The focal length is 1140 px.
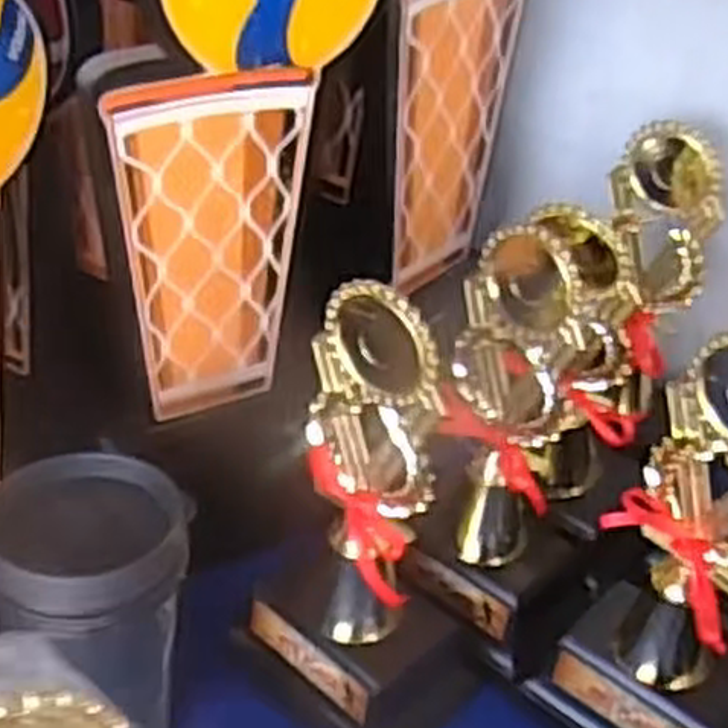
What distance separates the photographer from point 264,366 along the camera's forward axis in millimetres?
652

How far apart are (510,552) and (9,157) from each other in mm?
332

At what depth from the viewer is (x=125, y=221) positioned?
1.828 feet

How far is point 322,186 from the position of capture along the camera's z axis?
79.7 centimetres

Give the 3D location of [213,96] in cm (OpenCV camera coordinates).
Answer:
(-7.0, -12.5, 53.8)

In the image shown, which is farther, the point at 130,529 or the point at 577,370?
the point at 577,370

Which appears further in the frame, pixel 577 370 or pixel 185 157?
pixel 577 370

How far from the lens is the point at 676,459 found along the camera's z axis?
0.533 meters

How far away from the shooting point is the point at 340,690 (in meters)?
0.579

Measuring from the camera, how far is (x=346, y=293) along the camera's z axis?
0.499 m

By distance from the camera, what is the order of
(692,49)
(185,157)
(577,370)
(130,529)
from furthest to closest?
(692,49) > (577,370) > (185,157) > (130,529)

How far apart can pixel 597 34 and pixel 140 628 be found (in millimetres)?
454

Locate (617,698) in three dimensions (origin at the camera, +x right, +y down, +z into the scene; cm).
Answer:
(13.0, 17.1, 57.8)

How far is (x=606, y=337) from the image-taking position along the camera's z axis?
598 millimetres

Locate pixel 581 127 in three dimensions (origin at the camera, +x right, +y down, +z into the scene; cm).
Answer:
(14.3, -15.5, 74.8)

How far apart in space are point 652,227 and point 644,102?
94 mm

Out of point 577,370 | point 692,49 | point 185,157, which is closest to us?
point 185,157

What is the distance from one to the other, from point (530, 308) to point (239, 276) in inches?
6.28

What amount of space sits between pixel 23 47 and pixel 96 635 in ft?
0.820

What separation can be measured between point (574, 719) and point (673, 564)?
108 mm

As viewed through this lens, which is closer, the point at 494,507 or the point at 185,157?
the point at 185,157

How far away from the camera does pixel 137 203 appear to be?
0.556m

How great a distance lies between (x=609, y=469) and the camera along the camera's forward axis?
67.5cm
